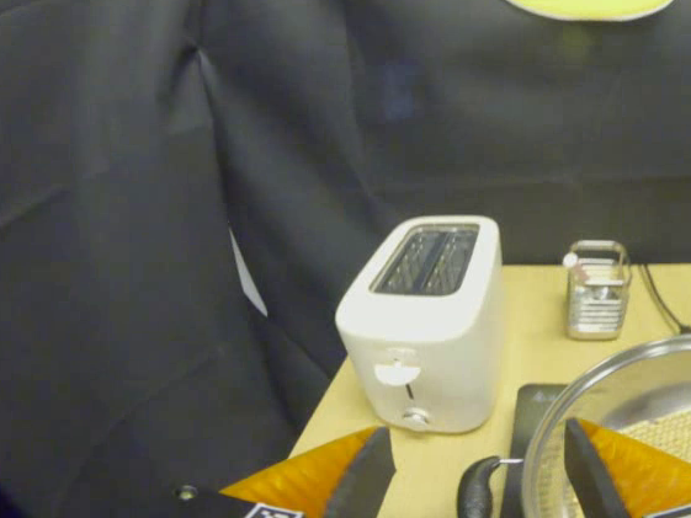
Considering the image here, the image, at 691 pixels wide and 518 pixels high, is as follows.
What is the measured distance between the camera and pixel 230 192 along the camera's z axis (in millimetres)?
800

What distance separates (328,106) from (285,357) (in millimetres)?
639

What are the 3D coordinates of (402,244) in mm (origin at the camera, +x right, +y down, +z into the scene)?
(63, -19, 437)

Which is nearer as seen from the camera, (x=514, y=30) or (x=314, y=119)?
(x=514, y=30)

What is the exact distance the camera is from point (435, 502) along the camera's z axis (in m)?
0.298

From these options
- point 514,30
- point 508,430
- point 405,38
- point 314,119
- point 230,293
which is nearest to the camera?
point 508,430

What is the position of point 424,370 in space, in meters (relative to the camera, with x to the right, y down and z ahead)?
(0.059, 0.103, 0.304)

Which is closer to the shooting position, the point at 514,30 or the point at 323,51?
the point at 514,30

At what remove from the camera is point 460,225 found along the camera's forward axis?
44.7cm

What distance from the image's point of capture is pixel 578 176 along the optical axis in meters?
0.516

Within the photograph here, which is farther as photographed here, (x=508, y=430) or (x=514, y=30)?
(x=514, y=30)

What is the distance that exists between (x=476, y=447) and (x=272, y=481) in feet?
1.023

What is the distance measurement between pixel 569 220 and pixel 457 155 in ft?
0.731

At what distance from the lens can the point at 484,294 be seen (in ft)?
1.050

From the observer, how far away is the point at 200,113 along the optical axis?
2.300ft

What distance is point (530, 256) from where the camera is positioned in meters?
0.620

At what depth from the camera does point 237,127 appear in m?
0.713

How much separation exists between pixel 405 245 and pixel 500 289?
0.122 m

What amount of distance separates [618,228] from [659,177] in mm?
122

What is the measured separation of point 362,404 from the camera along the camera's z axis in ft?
1.460

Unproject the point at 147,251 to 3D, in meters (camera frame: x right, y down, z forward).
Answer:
(-0.360, -0.010, 0.637)

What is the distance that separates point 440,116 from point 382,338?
16.73 inches

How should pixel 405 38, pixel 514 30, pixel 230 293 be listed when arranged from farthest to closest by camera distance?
pixel 230 293 > pixel 405 38 > pixel 514 30
